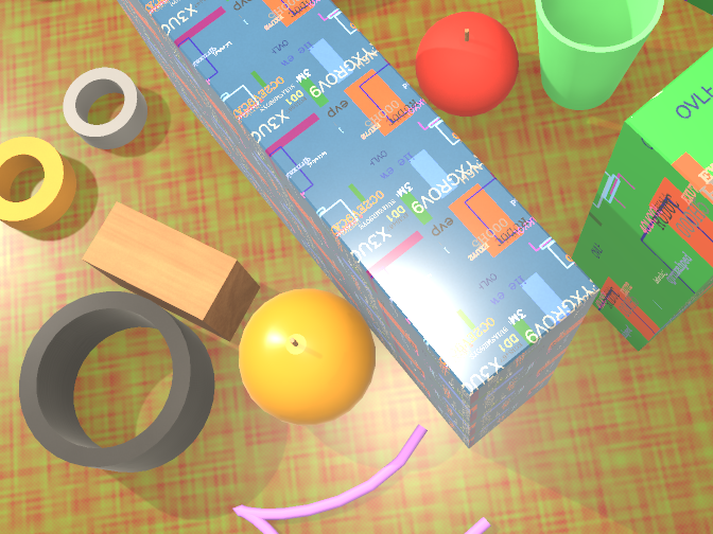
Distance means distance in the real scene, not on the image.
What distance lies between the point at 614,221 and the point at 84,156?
0.346 m

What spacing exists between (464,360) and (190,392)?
0.731 ft

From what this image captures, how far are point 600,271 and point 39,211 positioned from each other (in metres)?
0.333

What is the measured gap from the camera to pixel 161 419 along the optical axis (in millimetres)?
472

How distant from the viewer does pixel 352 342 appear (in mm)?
461

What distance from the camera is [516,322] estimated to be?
300 mm

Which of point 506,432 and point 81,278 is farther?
point 81,278

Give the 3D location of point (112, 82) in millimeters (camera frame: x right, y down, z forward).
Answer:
(-155, -118, 570)

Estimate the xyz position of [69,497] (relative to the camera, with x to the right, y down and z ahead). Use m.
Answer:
(-0.165, 0.133, 0.515)

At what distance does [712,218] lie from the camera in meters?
0.315

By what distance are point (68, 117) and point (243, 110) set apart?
0.270m

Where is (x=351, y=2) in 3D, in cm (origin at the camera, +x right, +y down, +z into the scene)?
(-0.3, -17.4, 58.5)

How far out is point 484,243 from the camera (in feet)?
1.014

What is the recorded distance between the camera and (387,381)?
0.512 meters

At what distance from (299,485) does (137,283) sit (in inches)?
5.69

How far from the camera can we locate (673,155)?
1.028ft

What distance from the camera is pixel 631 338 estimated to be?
49.2 centimetres

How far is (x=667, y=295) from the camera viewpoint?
15.82 inches

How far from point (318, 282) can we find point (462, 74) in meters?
0.147
